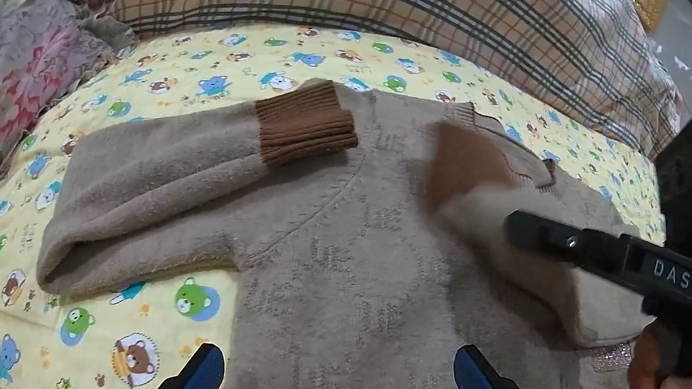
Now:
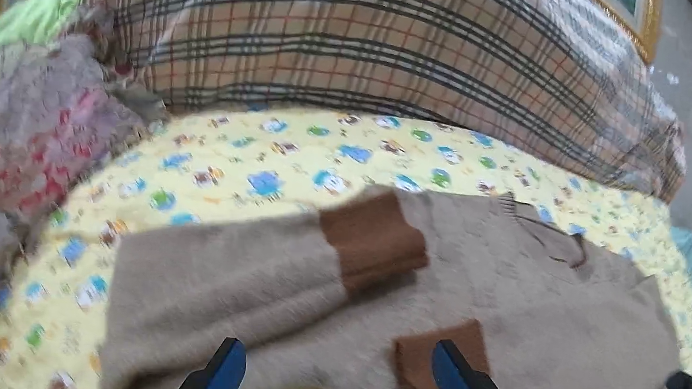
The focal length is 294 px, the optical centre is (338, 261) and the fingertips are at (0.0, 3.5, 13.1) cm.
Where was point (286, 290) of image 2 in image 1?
[206, 162]
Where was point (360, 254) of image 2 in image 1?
[285, 131]
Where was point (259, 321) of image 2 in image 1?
[178, 191]
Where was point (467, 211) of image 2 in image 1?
[418, 111]
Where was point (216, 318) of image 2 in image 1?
[141, 191]
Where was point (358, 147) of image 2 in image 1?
[313, 54]
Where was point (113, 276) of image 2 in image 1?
[65, 174]
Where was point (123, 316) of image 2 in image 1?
[66, 201]
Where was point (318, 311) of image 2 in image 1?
[235, 181]
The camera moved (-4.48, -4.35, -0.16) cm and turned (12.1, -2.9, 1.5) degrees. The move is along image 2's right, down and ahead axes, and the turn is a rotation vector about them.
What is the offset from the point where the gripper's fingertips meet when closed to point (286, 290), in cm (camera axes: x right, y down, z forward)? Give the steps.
Match in image 1: (206, 162)
Lens distortion: too large to triangulate
Depth by eye ≈ 18.2 cm
Right of the camera = (x - centre x) · depth / focal length = (286 - 338) · 18.2 / 294 = -3.2 cm
Down from the camera = (y - centre y) · depth / focal length = (290 - 261) · 18.2 / 294 = 1.8 cm
From the fingertips = (right, down, depth) - fingertips = (-3.2, 1.8, 18.2) - (0.0, 3.5, 13.1) = (-3.2, -1.7, 5.1) cm
Between the fingers? no
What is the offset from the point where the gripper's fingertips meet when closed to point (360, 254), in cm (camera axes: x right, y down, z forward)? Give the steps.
Match in image 1: (285, 131)
Lens distortion: too large to triangulate
Depth by eye ≈ 20.4 cm
Right of the camera = (x - centre x) · depth / focal length = (360 - 338) · 20.4 / 294 = 1.5 cm
Down from the camera = (y - centre y) · depth / focal length = (254 - 261) · 20.4 / 294 = -0.5 cm
From the fingertips = (right, down, depth) - fingertips = (1.5, -0.5, 20.4) - (0.0, 3.5, 13.1) = (1.5, -4.0, 7.3) cm
Between the fingers? no
